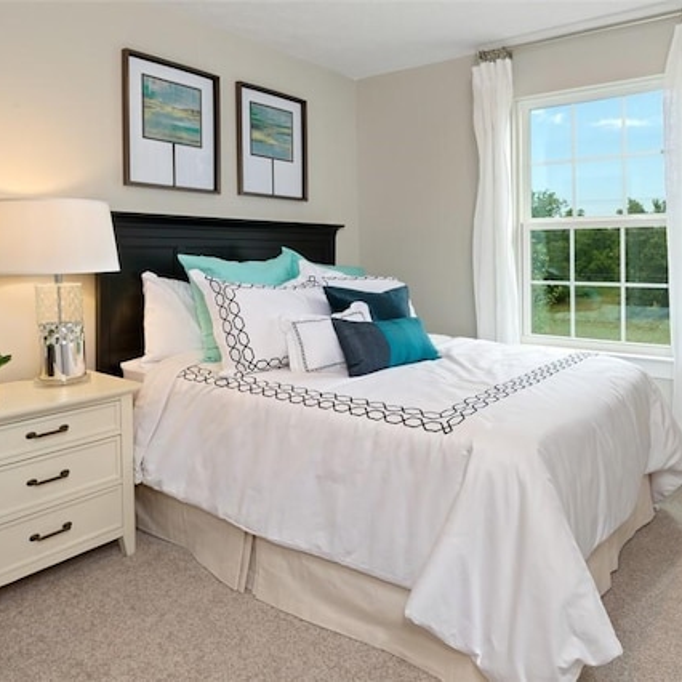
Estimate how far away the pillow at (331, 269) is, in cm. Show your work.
Edge pixels: (298, 268), (364, 270)
Actual span ~ 34.3 cm
Span in pixels = sqrt((364 - 298)**2 + (270 - 268)**2) = 66 px
Focal length ~ 640 px
Distance from the camera = focal length * actual span / span in pixels = 640 * 34.3 / 66 = 332.6 cm
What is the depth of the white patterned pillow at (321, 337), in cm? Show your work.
Edge pixels: (287, 343), (370, 320)
Actual span ~ 35.1 cm
Span in pixels = sqrt((370 - 287)**2 + (343 - 320)**2) = 86 px
Distance from the camera = focal length * actual span / span in pixels = 640 * 35.1 / 86 = 261.2 cm
